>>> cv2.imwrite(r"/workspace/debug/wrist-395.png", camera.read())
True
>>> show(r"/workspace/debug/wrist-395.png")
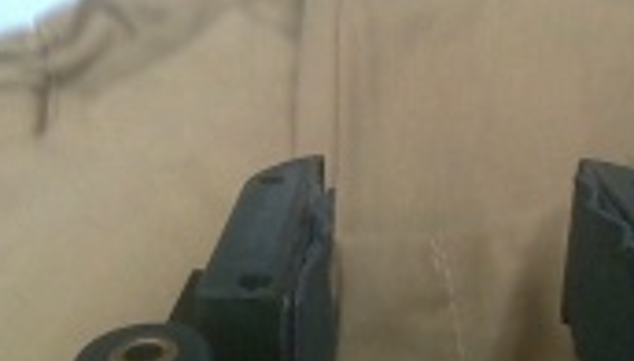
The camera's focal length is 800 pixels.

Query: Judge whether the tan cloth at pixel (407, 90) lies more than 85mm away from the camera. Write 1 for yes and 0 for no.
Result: 1
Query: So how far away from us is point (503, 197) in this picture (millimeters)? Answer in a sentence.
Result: Judging by eye, point (503, 197) is 117mm from the camera.
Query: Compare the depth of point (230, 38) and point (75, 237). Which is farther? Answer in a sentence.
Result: Ranking point (230, 38) and point (75, 237) by depth, the farther comes out as point (230, 38).
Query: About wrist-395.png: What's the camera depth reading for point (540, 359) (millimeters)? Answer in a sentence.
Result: Along the camera's viewing axis, point (540, 359) is 101mm out.
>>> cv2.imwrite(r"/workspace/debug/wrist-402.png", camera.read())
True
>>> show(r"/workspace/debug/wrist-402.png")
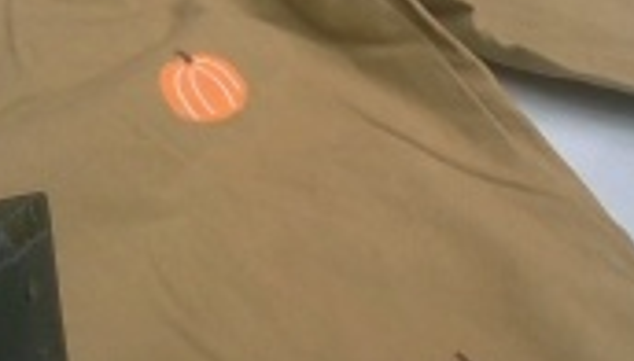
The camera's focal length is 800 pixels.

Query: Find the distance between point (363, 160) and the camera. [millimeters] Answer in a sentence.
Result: Point (363, 160) is at a depth of 229mm.
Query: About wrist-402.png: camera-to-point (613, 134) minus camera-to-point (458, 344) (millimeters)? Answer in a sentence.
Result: Along the depth axis, point (613, 134) lies beyond point (458, 344) by 61mm.
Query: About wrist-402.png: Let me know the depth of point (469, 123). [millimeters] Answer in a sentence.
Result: Along the camera's viewing axis, point (469, 123) is 244mm out.
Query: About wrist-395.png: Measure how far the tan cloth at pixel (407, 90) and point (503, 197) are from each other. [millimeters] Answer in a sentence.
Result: A string stretched from the tan cloth at pixel (407, 90) to point (503, 197) would measure 28mm.
